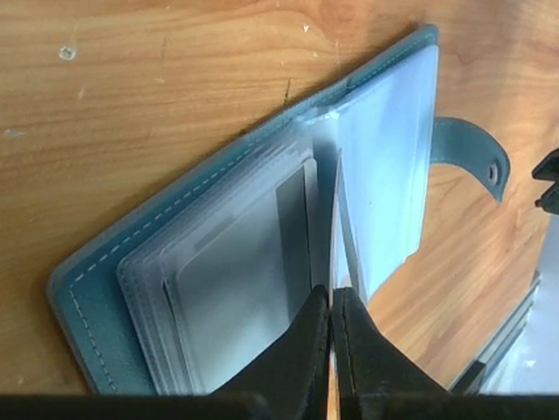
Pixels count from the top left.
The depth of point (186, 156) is 5.2 inches.
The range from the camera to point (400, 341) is 11.8 inches.
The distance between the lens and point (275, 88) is 5.9 inches.
